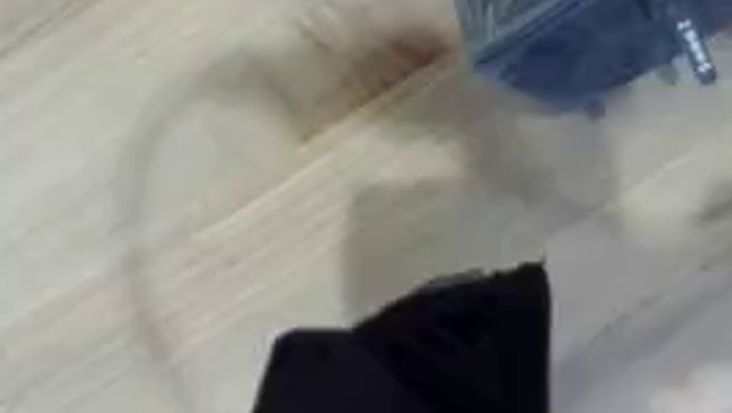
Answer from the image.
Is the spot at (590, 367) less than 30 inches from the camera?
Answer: Yes
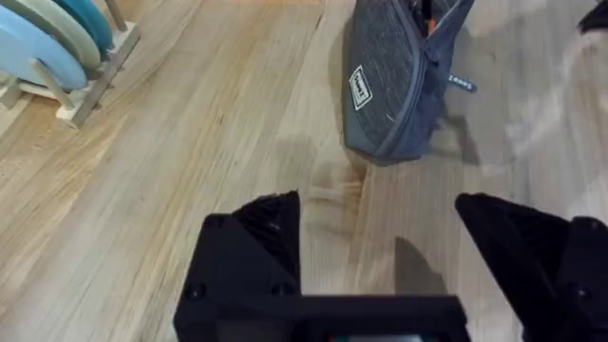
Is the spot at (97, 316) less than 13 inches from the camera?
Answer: Yes
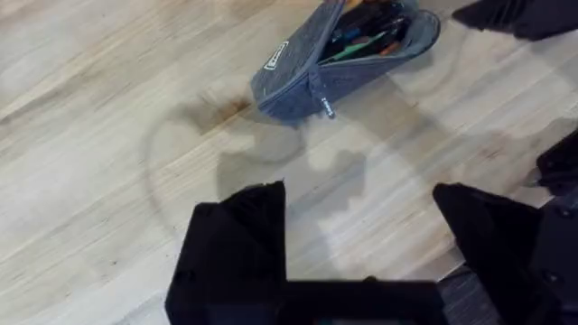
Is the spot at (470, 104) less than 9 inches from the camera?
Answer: No
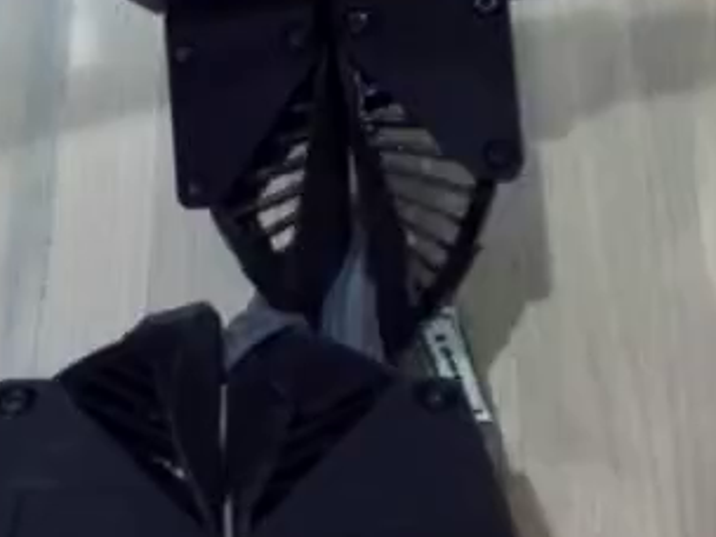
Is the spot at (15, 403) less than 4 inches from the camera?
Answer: No
